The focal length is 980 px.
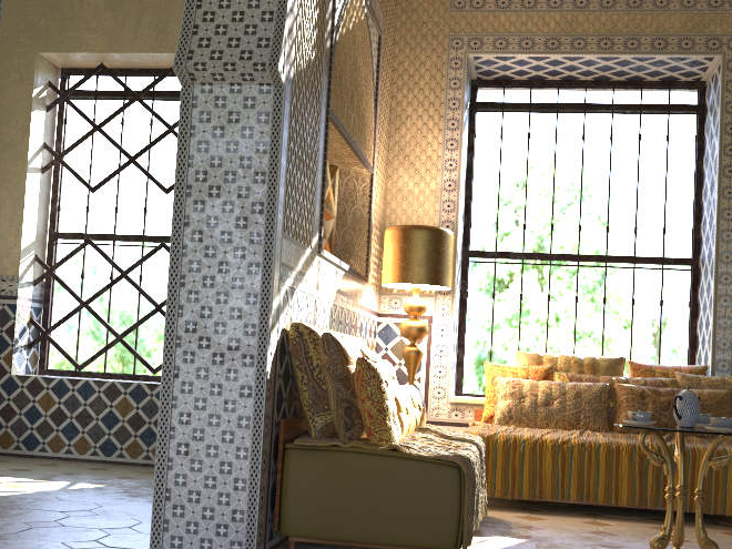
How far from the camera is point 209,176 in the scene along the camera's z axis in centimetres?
646

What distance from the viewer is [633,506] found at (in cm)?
942

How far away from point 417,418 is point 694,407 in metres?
2.22

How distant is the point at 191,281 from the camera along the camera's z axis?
6403 millimetres

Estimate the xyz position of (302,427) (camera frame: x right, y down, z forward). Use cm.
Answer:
(-47, 112, 716)

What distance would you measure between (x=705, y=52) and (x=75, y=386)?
8.21 m

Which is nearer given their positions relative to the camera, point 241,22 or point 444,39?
point 241,22

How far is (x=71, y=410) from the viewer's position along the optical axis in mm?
11706

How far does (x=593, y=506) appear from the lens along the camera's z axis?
10.2 meters

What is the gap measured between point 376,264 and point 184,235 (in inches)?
183

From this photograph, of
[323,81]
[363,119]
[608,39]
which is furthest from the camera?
[608,39]

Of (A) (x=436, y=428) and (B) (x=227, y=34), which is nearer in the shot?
(B) (x=227, y=34)

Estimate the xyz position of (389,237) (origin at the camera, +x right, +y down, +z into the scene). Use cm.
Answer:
(25, -38, 1029)

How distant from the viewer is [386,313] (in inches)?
442

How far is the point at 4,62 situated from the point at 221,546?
27.3 ft

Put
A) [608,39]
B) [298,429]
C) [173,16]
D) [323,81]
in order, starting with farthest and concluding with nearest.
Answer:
1. [173,16]
2. [608,39]
3. [323,81]
4. [298,429]

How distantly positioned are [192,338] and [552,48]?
259 inches

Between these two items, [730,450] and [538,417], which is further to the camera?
[538,417]

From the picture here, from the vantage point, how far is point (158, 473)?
20.6 feet

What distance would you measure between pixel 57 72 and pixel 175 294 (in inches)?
296

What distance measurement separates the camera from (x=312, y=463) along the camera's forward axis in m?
6.53

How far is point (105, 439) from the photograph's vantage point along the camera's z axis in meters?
11.6

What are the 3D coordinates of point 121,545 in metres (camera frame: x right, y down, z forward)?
(-1.66, 1.84, 6.60)
